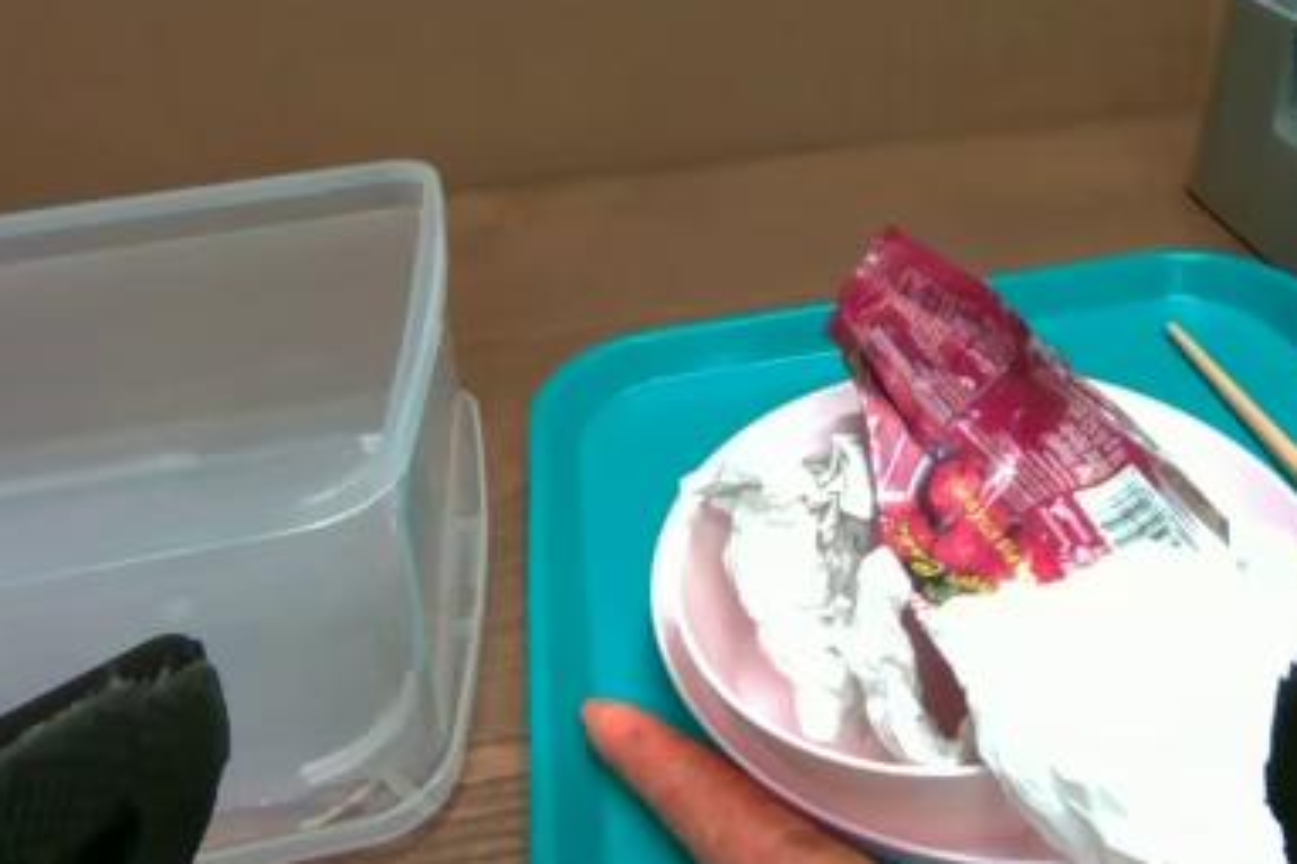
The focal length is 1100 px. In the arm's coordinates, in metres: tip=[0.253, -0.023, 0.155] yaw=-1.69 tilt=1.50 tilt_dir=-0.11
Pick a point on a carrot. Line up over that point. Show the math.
Carrot: pixel (716, 818)
Going straight down, the gripper lands: below the image
Offset right in the image ≈ -0.016 m
Offset up in the image ≈ 0.088 m
Image right, in the arm's axes = (cos(yaw), sin(yaw)) = (cos(-1.69), sin(-1.69)) = (-0.119, -0.993)
Image up, in the arm's axes = (-sin(yaw), cos(yaw)) = (0.993, -0.119)
Move = offset right × image right + offset up × image up = -0.016 × (-0.119, -0.993) + 0.088 × (0.993, -0.119) = (0.089, 0.005) m
Goal = tip + move = (0.253, -0.023) + (0.089, 0.005) = (0.342, -0.018) m
Length of the move = √(0.089² + 0.005²) = 0.089 m
Lined up to begin with (within 0.02 m)? 0.089 ≥ 0.02, so no
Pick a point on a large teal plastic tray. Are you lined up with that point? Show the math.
Large teal plastic tray: pixel (655, 394)
Going straight down, the gripper lands: below the image
Offset right in the image ≈ -0.048 m
Offset up in the image ≈ 0.284 m
Image right, in the arm's axes = (cos(yaw), sin(yaw)) = (cos(-1.69), sin(-1.69)) = (-0.119, -0.993)
Image up, in the arm's axes = (-sin(yaw), cos(yaw)) = (0.993, -0.119)
Move = offset right × image right + offset up × image up = -0.048 × (-0.119, -0.993) + 0.284 × (0.993, -0.119) = (0.288, 0.014) m
Goal = tip + move = (0.253, -0.023) + (0.288, 0.014) = (0.541, -0.009) m
Length of the move = √(0.288² + 0.014²) = 0.288 m
Lined up (within 0.02 m)? 0.288 ≥ 0.02, so no
